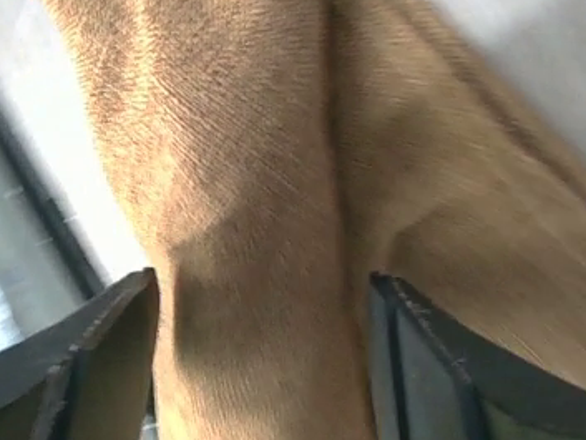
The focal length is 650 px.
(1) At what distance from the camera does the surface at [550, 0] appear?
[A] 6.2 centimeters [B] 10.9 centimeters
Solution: [B] 10.9 centimeters
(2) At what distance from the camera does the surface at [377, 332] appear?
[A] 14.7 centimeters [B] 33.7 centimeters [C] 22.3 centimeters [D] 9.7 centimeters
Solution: [A] 14.7 centimeters
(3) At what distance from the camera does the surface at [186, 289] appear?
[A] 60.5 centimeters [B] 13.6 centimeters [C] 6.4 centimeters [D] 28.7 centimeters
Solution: [B] 13.6 centimeters
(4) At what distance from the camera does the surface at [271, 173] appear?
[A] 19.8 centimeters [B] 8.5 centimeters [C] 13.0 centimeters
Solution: [C] 13.0 centimeters
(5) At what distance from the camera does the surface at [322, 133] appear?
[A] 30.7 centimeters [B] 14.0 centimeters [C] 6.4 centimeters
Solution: [B] 14.0 centimeters
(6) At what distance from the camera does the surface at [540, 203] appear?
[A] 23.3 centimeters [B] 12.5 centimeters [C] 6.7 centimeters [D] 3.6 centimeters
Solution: [B] 12.5 centimeters
